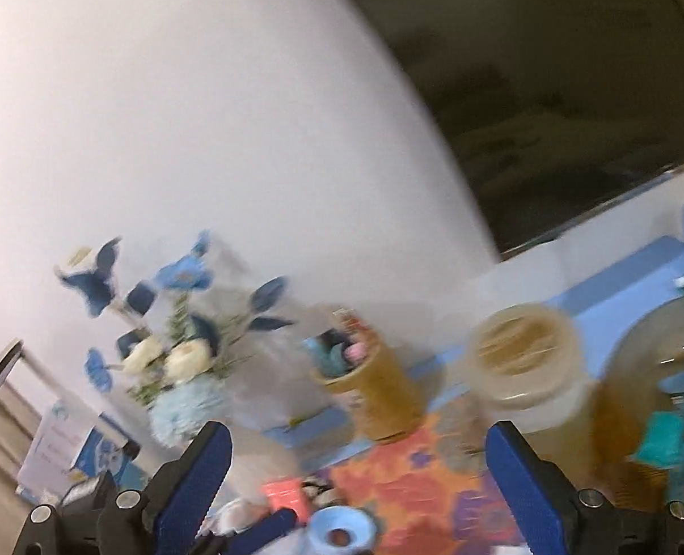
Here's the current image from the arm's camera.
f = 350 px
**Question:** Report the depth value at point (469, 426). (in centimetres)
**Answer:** 35.3 cm

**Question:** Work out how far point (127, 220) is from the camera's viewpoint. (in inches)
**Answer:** 16.1 in

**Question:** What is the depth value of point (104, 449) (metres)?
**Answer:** 0.540 m

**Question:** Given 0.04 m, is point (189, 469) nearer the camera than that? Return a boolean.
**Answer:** False

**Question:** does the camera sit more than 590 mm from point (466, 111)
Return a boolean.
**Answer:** False

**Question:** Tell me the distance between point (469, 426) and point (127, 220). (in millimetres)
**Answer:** 509 mm

